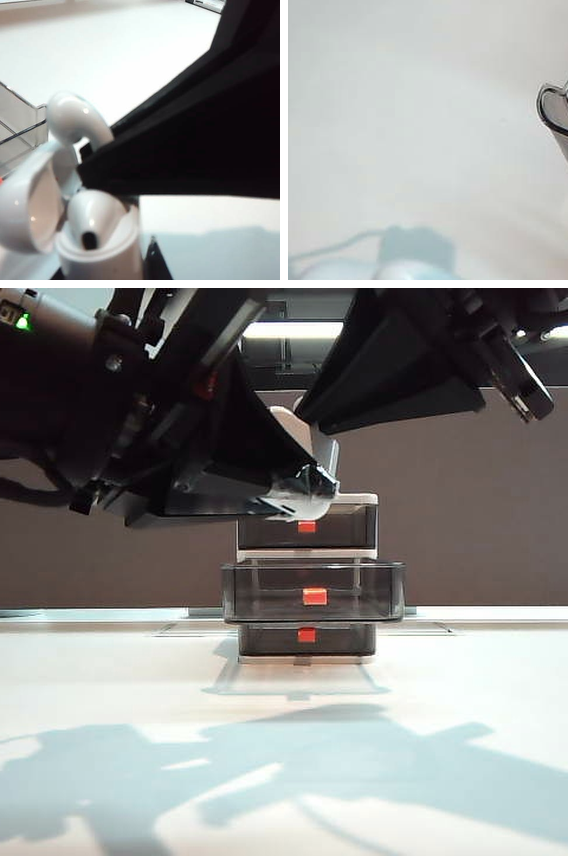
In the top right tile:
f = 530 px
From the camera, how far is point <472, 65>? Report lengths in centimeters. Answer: 37.4
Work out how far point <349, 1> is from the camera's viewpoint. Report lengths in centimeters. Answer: 48.1
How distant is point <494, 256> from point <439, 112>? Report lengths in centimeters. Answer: 11.5
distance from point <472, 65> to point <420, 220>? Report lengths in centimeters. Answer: 11.9
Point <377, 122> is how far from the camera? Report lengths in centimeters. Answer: 38.2
